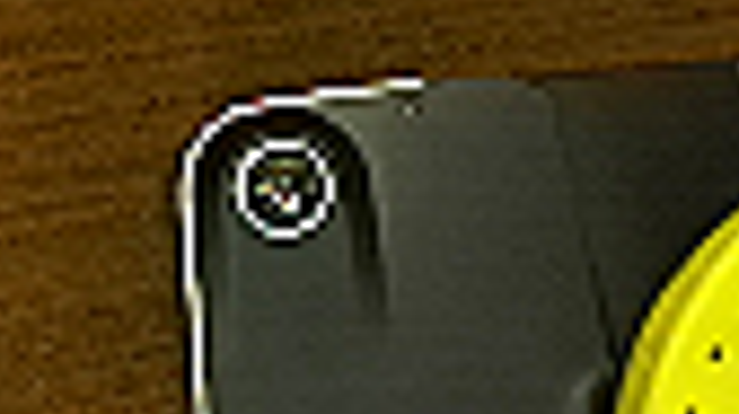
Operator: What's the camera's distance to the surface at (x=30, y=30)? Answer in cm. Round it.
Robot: 76
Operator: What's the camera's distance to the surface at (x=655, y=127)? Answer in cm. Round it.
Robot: 57
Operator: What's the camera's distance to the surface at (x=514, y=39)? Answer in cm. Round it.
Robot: 70
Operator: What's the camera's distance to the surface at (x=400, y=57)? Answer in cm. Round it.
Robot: 80
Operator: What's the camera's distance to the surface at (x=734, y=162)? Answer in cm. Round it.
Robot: 55
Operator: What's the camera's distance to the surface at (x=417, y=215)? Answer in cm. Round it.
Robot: 47
